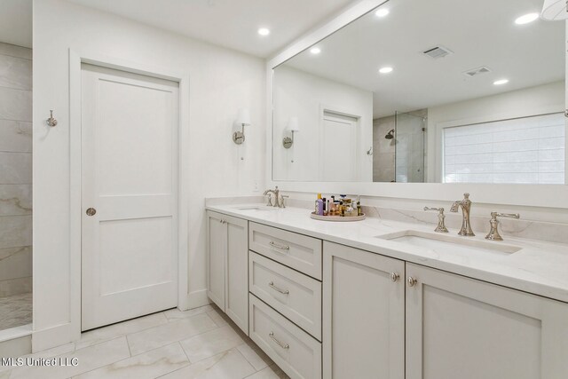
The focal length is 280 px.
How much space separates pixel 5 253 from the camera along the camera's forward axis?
259 centimetres

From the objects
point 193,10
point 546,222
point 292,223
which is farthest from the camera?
point 193,10

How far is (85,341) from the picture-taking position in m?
1.93

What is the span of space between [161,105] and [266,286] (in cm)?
171

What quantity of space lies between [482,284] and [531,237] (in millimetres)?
651

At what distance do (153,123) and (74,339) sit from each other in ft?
5.42

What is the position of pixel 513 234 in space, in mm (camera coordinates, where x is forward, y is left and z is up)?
(1235, -1004, -198)

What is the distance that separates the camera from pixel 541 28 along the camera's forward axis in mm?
1171

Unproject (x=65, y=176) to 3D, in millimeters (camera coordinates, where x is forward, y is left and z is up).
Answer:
(1913, 1483, 90)

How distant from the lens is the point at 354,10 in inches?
75.7

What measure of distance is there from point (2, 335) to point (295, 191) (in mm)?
2188

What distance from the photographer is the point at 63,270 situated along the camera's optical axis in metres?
1.92

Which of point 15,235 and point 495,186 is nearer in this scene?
point 495,186

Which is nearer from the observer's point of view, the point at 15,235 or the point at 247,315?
the point at 247,315

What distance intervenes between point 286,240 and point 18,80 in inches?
118

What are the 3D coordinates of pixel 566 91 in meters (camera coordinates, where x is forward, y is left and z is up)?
(1.12, -1.12, 0.39)

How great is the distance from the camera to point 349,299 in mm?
1151

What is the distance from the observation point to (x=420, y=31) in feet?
5.22

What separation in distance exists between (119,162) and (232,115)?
104 cm

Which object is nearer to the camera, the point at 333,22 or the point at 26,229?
the point at 333,22

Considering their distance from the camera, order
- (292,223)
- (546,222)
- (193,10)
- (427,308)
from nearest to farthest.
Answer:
(427,308), (546,222), (292,223), (193,10)

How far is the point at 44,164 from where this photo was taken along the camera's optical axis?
184cm

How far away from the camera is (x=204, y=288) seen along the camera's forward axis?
2496 mm
